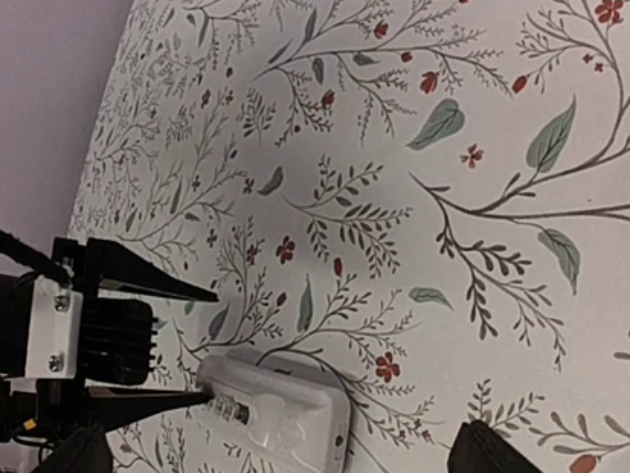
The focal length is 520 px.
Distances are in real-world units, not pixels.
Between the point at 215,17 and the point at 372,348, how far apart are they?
361 millimetres

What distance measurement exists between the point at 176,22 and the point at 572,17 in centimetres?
47.7

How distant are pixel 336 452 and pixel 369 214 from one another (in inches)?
4.65

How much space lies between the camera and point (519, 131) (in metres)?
0.202

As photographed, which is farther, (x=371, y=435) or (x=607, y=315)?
(x=371, y=435)

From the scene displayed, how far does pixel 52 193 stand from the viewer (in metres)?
0.765

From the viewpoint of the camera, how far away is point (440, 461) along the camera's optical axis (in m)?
0.203

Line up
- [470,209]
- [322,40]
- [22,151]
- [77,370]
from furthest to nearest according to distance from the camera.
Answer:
[22,151] → [322,40] → [470,209] → [77,370]

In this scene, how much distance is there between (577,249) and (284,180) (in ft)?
0.631

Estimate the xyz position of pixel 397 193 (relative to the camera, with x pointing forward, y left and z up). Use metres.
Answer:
(0.250, -0.040, 0.021)

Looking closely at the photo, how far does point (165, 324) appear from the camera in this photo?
419 mm

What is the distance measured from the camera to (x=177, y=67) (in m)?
0.512

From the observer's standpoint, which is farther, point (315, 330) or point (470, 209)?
point (315, 330)

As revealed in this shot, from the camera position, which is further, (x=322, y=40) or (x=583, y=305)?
(x=322, y=40)

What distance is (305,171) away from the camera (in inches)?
12.21

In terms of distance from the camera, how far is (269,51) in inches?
14.55

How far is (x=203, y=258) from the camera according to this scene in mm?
388

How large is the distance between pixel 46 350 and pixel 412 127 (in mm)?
198

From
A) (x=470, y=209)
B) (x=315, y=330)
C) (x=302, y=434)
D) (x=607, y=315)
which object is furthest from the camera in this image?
(x=315, y=330)

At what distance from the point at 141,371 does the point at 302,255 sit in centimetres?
12.7

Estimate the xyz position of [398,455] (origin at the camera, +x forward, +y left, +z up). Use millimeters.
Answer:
(220, -39, -98)

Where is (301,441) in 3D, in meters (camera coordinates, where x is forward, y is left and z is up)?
(0.239, 0.005, -0.099)

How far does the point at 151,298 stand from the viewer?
1.468 feet
